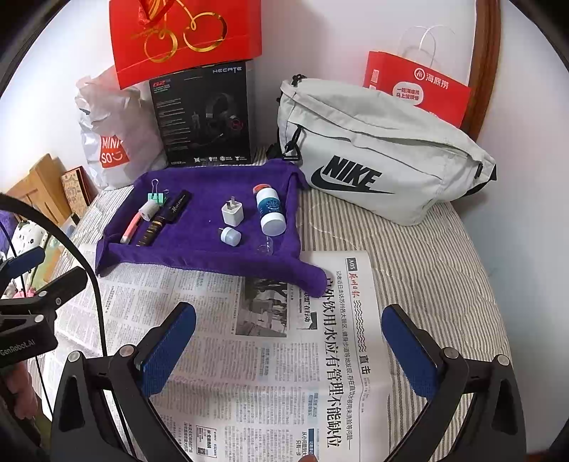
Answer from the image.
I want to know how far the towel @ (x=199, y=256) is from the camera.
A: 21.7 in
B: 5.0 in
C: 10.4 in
C
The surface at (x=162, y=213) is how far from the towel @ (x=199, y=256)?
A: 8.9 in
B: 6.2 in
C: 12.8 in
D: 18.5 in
B
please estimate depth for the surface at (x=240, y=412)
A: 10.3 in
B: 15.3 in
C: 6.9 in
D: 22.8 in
C
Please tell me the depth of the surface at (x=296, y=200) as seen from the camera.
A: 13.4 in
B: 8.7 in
A
